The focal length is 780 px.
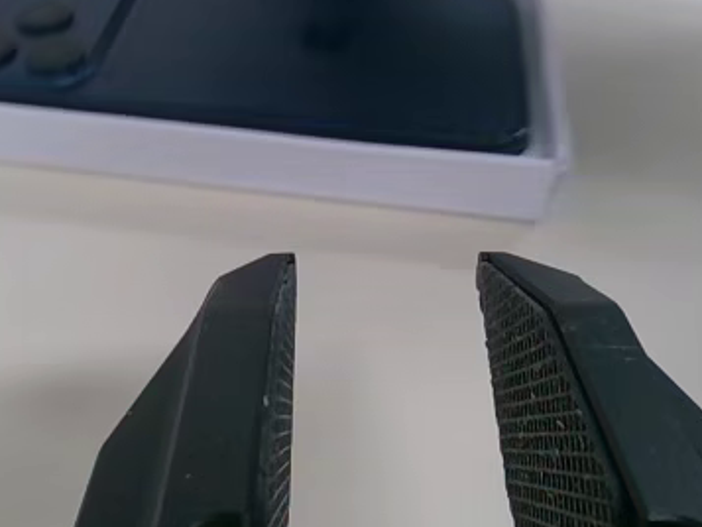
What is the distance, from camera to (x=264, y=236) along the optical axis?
0.18 meters

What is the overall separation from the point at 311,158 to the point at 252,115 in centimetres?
1.8

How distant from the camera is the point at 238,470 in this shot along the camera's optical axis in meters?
0.06

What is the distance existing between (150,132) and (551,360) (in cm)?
13.1

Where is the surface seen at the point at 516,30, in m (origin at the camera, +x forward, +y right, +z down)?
(0.216, 0.046, -0.066)

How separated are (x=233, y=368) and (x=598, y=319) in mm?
35

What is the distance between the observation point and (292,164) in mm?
184

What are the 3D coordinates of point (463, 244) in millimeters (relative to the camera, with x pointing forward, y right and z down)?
(188, 27, -5)

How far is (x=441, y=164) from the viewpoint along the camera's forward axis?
18.1 centimetres

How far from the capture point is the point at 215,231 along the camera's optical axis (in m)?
0.18

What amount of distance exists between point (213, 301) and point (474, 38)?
0.16 meters

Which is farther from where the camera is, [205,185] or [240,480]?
[205,185]

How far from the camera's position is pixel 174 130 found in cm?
17.9

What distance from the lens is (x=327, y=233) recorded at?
187mm

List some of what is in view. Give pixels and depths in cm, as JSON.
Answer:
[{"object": "white box", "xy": [278, 156], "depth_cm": 18.3}]

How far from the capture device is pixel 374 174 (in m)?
0.18
